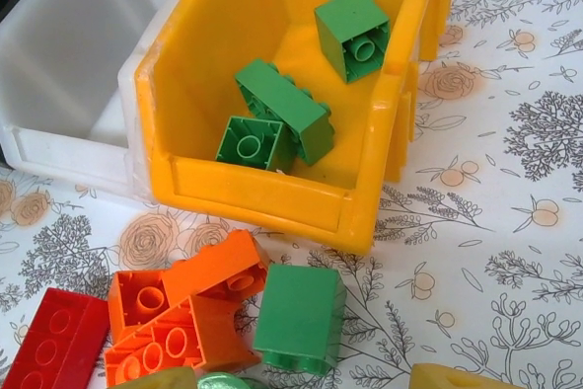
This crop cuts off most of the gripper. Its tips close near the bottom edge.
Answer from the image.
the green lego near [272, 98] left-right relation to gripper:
left
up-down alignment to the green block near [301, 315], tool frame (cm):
2.6 down
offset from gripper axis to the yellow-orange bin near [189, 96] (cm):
5.8 left; 5.3 up
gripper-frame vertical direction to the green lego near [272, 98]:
up
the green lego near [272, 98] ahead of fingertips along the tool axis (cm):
15.4
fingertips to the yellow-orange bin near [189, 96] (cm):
16.6
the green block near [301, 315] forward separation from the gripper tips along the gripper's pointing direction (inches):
2.5
